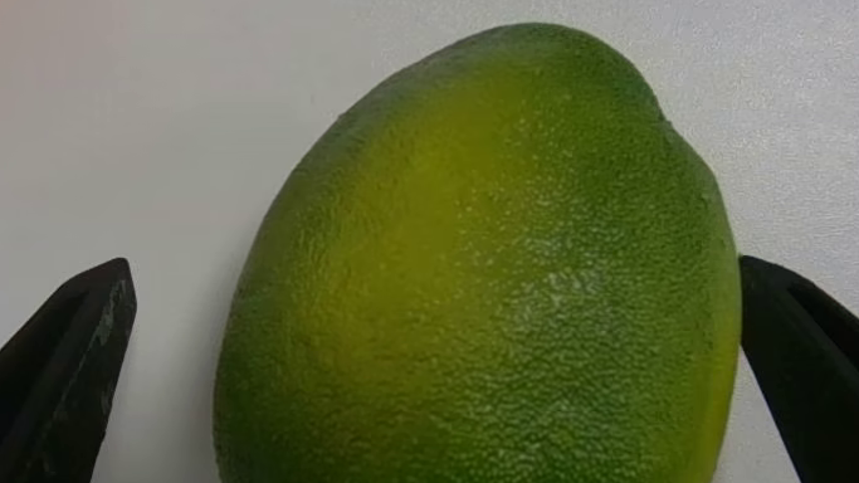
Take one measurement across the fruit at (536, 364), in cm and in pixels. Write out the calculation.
Physical span ≈ 5.5 cm
Edge pixels: (235, 293), (727, 409)
Span in pixels = √((727 − 235)² + (409 − 293)²) = 505 px
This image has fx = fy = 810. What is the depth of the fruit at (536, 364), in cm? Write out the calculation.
Depth = focal length × physical span / span in pixels = 810 × 5.5 / 505 = 8.8 cm
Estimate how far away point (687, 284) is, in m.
0.083
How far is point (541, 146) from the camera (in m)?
0.083
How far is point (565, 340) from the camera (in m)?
0.081
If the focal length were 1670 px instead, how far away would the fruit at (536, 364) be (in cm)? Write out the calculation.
Depth = focal length × physical span / span in pixels = 1670 × 5.5 / 505 = 18.2 cm
